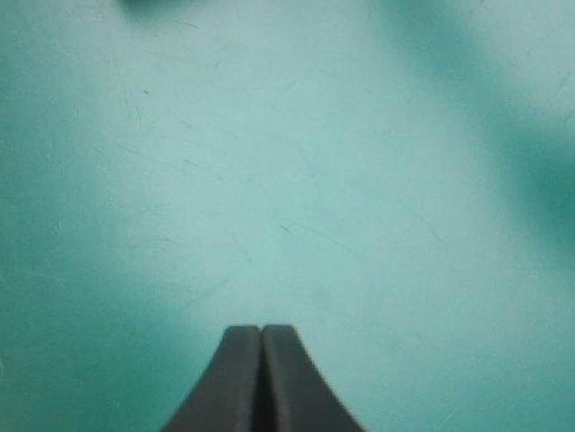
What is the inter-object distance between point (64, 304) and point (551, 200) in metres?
0.264

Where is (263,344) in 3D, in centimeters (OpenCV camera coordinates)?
(-0.4, 2.2, 10.6)

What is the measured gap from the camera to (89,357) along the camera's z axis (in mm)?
295

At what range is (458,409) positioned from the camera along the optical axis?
326 mm

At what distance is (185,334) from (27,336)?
2.92 inches

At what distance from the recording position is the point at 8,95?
0.306 meters

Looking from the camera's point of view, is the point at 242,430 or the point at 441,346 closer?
the point at 242,430

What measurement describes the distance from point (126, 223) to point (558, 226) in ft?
0.763

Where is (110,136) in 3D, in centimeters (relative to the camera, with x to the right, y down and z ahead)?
(-9.0, -4.0, 31.2)

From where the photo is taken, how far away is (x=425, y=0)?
35.6 cm

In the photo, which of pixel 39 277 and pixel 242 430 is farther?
pixel 39 277

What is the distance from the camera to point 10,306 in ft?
0.959

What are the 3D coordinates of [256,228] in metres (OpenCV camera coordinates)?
(-0.016, 0.006, 0.319)

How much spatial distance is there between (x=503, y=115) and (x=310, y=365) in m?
0.292

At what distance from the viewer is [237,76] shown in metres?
0.329

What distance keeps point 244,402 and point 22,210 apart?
247 mm

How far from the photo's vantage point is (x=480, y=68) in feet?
1.168

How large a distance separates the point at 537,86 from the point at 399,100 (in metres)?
0.083

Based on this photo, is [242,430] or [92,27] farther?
[92,27]

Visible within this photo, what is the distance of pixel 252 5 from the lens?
0.336 meters

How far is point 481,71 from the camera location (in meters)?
0.356
